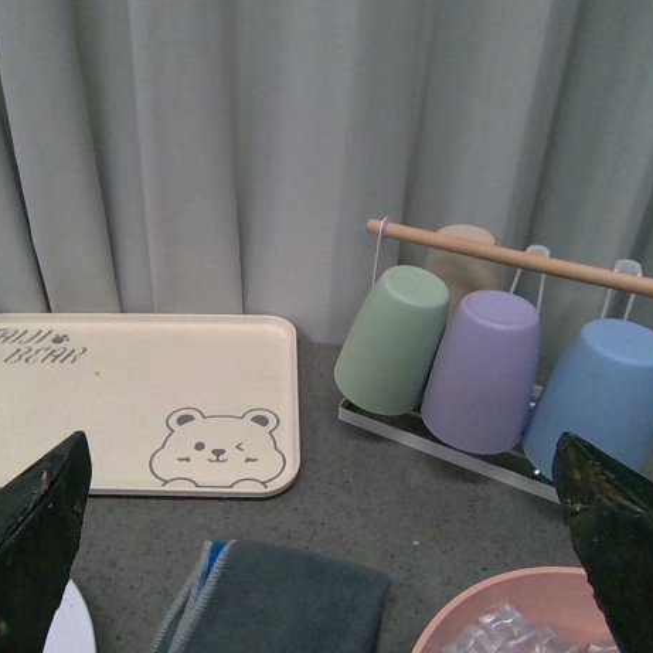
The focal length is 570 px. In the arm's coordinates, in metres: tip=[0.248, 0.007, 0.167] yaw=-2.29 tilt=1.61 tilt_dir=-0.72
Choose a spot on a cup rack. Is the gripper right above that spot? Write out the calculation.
Cup rack: at (510, 468)
Going straight down, the gripper lands: below the image
Gap right in the image ≈ 0.184 m
Gap up in the image ≈ 0.268 m
Image right, in the arm's axes = (cos(yaw), sin(yaw)) = (cos(-2.29), sin(-2.29)) = (-0.659, -0.752)
Image up, in the arm's axes = (-sin(yaw), cos(yaw)) = (0.752, -0.659)
Move = gap right · image right + gap up · image up = 0.184 · (-0.659, -0.752) + 0.268 · (0.752, -0.659) = (0.080, -0.315) m
Goal = tip + move = (0.248, 0.007) + (0.080, -0.315) = (0.328, -0.308) m
Distance to move = √(0.080² + (-0.315)²) = 0.325 m
Lined up (within 0.02 m)? 0.325 ≥ 0.02, so no
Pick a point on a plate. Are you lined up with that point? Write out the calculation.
Plate: at (72, 616)
Going straight down, the gripper lands: below the image
Gap right in the image ≈ -0.129 m
Gap up in the image ≈ 0.135 m
Image right, in the arm's axes = (cos(yaw), sin(yaw)) = (cos(-2.29), sin(-2.29)) = (-0.659, -0.752)
Image up, in the arm's axes = (-sin(yaw), cos(yaw)) = (0.752, -0.659)
Move = gap right · image right + gap up · image up = -0.129 · (-0.659, -0.752) + 0.135 · (0.752, -0.659) = (0.187, 0.008) m
Goal = tip + move = (0.248, 0.007) + (0.187, 0.008) = (0.435, 0.015) m
Distance to move = √(0.187² + 0.008²) = 0.187 m
Lined up (within 0.02 m)? 0.187 ≥ 0.02, so no
